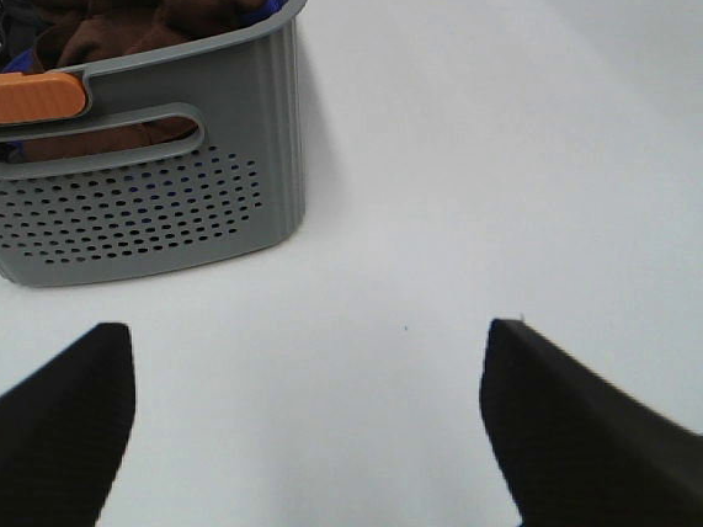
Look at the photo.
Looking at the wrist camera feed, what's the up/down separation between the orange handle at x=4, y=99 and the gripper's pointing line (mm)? up: 17 mm
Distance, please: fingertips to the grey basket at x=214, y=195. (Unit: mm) 268 mm
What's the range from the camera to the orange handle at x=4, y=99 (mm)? 285 mm
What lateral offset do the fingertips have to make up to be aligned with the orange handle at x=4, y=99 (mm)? left: 138 mm
